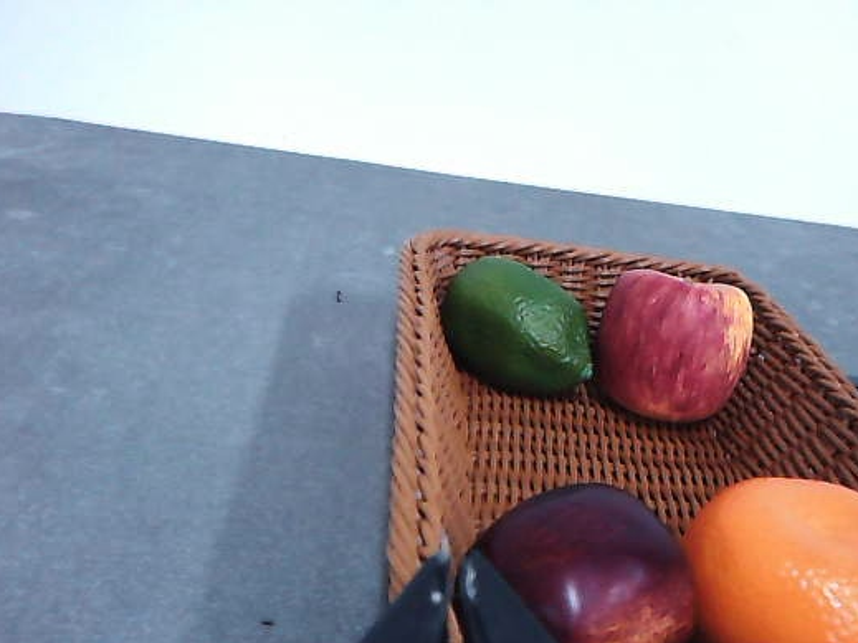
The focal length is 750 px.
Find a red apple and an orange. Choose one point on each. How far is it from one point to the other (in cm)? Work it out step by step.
Red apple: pixel (675, 338), depth ~ 33.5 cm
Orange: pixel (817, 587), depth ~ 21.1 cm
Gap in the image plane ~ 8.0 cm
Depth gap = 33.5 - 21.1 = 12.4 cm
Straight-line distance = sqrt(gap in the image plane**2 + depth gap**2) = sqrt(8.0**2 + 12.4**2) = 14.8 cm
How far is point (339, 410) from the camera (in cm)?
36.2
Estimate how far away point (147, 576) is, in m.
0.262
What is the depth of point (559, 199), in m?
0.707
